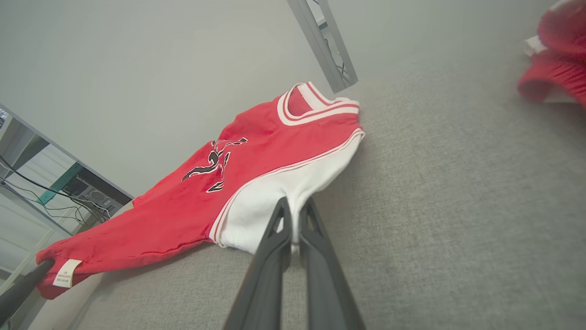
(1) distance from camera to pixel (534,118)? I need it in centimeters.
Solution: 12.9 cm
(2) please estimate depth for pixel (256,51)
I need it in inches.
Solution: 22.0 in
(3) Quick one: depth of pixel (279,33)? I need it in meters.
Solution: 0.528 m
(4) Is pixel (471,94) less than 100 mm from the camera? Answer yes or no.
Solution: no
